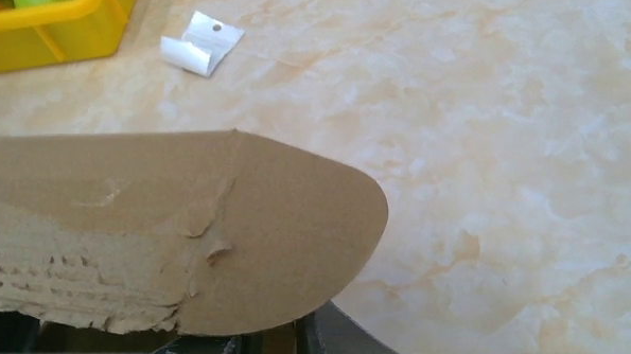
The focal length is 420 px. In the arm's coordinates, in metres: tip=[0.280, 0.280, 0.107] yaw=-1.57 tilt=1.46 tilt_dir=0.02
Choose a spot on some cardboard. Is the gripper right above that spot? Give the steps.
Cardboard: at (200, 233)
Spot straight below the gripper: (281, 278)
Offset right in the image ≈ -0.005 m
Offset up in the image ≈ -0.016 m (as if seen from straight overhead; perspective puts the point's pixel above the landing spot)
Image right, in the arm's axes = (cos(yaw), sin(yaw)) = (cos(-1.57), sin(-1.57)) = (0.001, -1.000)
Image up, in the arm's axes = (-sin(yaw), cos(yaw)) = (1.000, 0.001)
Move = offset right × image right + offset up × image up = -0.005 × (0.001, -1.000) + (-0.016) × (1.000, 0.001) = (-0.016, 0.005) m
New position = tip + move = (0.280, 0.280) + (-0.016, 0.005) = (0.264, 0.285) m
Length of the move = √((-0.016)² + 0.005²) = 0.017 m
Lined up (within 0.02 m)? 0.017 < 0.02, so yes
